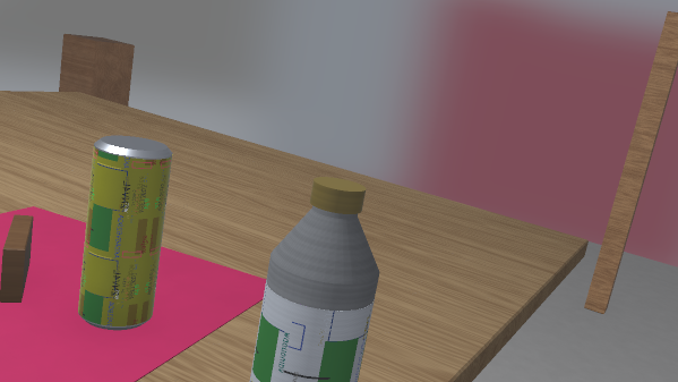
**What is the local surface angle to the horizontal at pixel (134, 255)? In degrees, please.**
About 90 deg

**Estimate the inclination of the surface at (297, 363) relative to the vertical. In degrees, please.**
About 0 deg

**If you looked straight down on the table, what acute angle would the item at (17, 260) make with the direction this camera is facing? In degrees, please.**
About 21 deg

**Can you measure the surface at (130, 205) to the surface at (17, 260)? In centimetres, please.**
About 10.4 cm

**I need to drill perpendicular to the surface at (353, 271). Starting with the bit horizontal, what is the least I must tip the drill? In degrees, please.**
About 32 deg

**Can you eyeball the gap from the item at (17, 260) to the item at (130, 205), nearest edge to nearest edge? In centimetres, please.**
About 4.2 cm

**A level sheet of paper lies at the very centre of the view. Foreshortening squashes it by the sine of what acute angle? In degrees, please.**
About 13 deg

